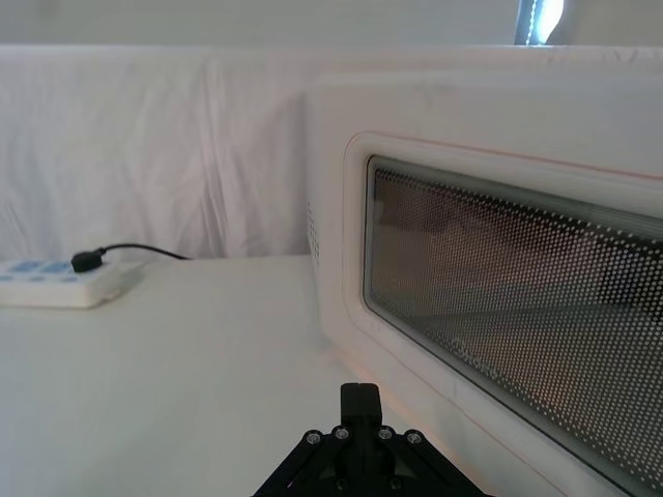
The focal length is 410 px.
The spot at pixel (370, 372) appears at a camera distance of 353 millimeters.
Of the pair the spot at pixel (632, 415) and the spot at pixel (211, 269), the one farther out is the spot at pixel (211, 269).
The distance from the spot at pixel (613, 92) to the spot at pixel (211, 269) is 520 millimeters.
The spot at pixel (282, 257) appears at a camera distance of 622 millimeters.
